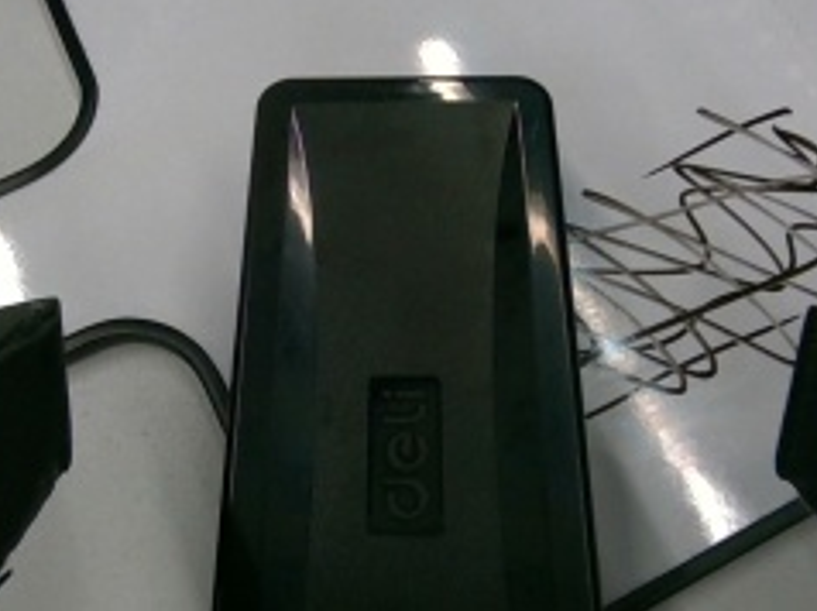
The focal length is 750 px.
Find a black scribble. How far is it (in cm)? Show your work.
Pixel: (702, 276)
Edge pixels: (702, 146), (758, 352)
Span in the image = √((758 - 702)² + (352 - 146)²) = 213 px
Physical span ≈ 4.3 cm
Distance = focal length · physical span / span in the image = 750 · 4.3 / 213 = 15.1 cm
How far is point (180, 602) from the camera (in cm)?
12.4
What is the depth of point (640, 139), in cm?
15.2
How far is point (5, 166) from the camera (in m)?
0.160
